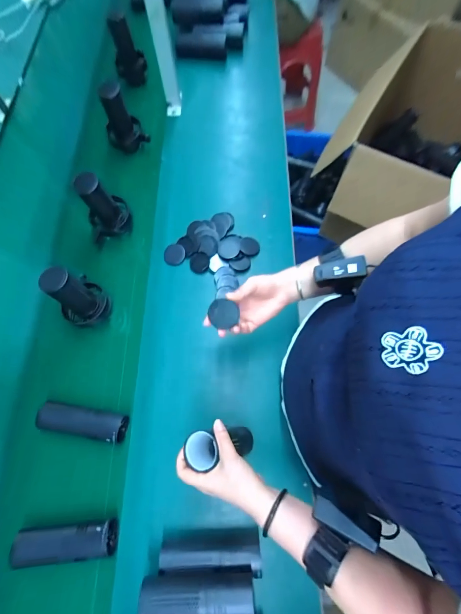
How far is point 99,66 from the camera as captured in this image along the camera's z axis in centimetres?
90.2

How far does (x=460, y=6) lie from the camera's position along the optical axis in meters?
1.751

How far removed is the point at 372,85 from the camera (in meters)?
1.064

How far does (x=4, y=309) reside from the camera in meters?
1.470

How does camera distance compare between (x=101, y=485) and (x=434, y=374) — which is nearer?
(x=434, y=374)

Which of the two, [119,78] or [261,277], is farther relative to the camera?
[119,78]

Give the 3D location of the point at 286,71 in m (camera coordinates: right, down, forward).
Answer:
(0.313, -1.335, 1.694)

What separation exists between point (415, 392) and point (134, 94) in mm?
1082

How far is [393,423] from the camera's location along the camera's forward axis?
20.3 cm

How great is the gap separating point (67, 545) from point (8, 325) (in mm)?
1399

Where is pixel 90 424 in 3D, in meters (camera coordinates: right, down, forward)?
(-0.262, 0.219, 0.531)

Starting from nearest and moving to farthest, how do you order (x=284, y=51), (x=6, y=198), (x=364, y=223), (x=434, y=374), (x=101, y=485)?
1. (x=434, y=374)
2. (x=101, y=485)
3. (x=364, y=223)
4. (x=6, y=198)
5. (x=284, y=51)

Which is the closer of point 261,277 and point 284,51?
point 261,277

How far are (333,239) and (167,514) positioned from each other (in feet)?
3.580

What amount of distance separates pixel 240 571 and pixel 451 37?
1714 mm

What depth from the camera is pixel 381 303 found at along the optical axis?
24.3cm

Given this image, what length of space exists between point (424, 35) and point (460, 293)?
1411mm

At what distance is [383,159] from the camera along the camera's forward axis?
89.1 centimetres

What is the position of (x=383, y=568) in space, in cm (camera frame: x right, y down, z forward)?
(15.6, 26.6, 29.4)

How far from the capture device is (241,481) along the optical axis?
0.381 meters

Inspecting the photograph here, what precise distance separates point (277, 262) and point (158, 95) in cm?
76.2

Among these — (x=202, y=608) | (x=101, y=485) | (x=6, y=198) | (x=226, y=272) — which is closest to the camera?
(x=202, y=608)

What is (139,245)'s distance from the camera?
2.632ft
